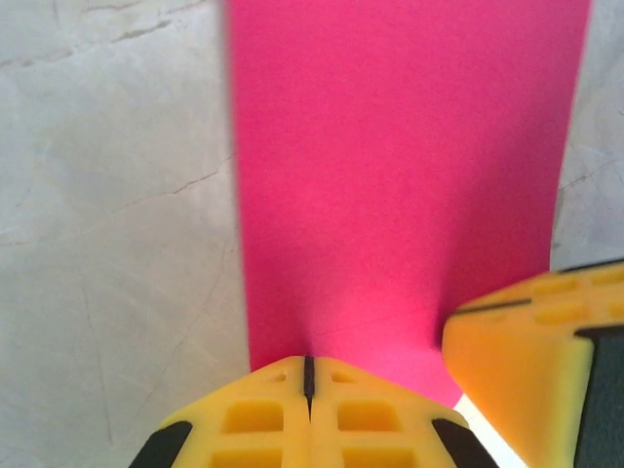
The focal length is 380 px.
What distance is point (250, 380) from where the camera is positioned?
0.077 metres

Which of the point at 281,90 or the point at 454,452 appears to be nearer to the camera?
the point at 454,452

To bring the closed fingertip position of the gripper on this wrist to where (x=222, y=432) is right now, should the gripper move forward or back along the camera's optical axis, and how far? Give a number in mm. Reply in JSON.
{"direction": "back", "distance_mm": 31}

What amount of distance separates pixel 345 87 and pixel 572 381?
74 mm

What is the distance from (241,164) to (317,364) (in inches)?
1.81

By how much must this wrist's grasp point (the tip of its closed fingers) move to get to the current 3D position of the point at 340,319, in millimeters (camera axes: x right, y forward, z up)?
(8, 2, 14)

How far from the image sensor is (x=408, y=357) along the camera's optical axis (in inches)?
4.20

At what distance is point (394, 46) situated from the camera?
8.3 centimetres

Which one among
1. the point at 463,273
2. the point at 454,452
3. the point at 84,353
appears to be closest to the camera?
the point at 454,452

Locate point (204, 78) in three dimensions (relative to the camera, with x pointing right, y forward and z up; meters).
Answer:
(-0.019, 0.071, 0.029)

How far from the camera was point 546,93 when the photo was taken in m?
0.104

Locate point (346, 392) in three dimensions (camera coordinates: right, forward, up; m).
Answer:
(0.008, 0.072, -0.030)

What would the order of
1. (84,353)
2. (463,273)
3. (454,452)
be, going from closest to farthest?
(454,452) < (84,353) < (463,273)

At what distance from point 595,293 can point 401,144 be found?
0.058 metres

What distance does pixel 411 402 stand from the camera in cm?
6.8

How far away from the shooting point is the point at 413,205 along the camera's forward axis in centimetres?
9.6

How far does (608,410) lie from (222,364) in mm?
77

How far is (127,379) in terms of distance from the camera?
79 mm

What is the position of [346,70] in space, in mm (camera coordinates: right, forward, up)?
(8, 81, 35)

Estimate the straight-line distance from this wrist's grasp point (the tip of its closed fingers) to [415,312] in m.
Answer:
0.034

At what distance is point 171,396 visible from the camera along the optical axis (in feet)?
0.272

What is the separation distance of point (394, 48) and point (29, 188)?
77 millimetres

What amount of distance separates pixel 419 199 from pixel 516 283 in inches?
1.83

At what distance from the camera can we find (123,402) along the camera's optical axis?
0.079 metres

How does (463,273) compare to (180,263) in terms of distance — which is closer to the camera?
(180,263)

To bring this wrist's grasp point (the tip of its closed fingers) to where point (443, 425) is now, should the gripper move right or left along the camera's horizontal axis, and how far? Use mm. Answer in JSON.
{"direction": "right", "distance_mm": 21}

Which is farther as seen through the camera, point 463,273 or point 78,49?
point 463,273
